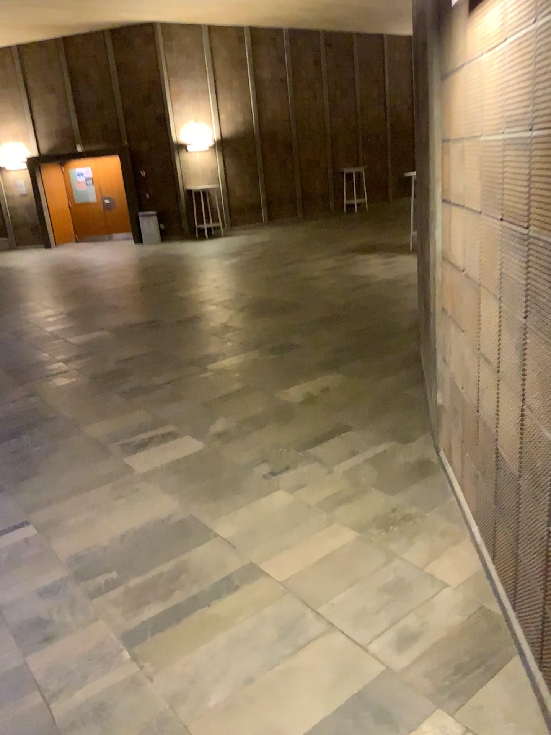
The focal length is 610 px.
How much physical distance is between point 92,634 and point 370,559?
1.10 meters

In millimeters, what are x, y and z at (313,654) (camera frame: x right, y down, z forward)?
(129, 984, 2033)

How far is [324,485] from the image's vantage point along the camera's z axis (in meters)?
3.11

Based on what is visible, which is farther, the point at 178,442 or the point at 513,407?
the point at 178,442

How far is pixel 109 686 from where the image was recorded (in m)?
1.98

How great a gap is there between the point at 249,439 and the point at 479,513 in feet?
5.86

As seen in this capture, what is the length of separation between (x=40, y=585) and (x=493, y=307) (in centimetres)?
207

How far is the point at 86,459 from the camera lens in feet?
11.9

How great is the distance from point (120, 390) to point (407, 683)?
3371 millimetres

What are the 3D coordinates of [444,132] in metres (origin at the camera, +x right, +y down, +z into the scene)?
(0.70, -0.94, 2.52)

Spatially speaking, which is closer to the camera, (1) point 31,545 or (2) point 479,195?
(2) point 479,195

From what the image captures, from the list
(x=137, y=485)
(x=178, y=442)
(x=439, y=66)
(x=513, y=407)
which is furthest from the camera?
(x=178, y=442)

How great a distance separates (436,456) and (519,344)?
5.13 ft

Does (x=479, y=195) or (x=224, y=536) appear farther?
(x=224, y=536)

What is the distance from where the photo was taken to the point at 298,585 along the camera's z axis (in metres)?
2.37

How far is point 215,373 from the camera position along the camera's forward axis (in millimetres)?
4930

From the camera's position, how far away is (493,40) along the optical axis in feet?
5.74

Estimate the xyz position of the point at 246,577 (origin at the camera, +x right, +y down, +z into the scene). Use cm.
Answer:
(-11, 88, 245)

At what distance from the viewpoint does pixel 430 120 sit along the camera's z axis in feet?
10.3

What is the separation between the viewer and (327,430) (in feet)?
12.2

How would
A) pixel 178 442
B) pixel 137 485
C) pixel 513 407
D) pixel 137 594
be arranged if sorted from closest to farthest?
1. pixel 513 407
2. pixel 137 594
3. pixel 137 485
4. pixel 178 442

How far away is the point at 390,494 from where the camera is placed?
9.68 ft

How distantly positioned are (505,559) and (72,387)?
379cm
